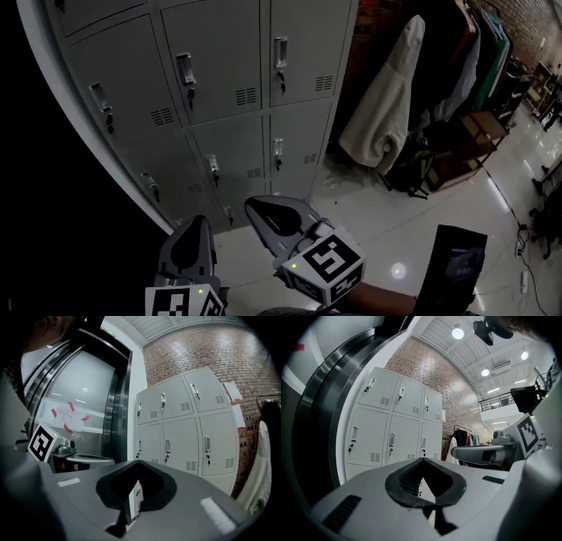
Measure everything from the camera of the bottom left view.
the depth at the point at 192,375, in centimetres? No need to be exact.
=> 42 centimetres
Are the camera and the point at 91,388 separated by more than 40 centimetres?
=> Yes
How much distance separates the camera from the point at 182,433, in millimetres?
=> 444 millimetres
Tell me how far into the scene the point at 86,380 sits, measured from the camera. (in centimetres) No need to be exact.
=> 56 centimetres
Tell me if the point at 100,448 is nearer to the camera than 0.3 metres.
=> No
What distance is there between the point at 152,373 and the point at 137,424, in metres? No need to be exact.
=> 1.33 metres
